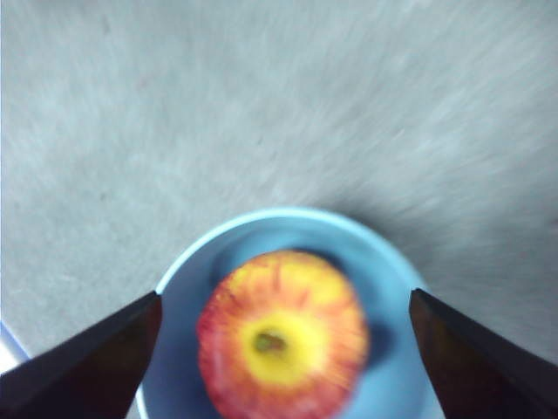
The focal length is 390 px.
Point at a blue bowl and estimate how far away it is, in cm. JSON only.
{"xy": [394, 388], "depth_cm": 17.6}
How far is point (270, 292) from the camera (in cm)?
15.3
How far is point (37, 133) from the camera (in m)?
0.233
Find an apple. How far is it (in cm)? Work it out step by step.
Location: (282, 329)
Edges: (197, 334), (368, 334)
Size in the image = 368 - 197 = 171 px
Real size ≈ 6.6 cm
Depth = focal length · real size / size in the image = 390 · 6.6 / 171 = 15.1 cm
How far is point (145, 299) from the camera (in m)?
0.115
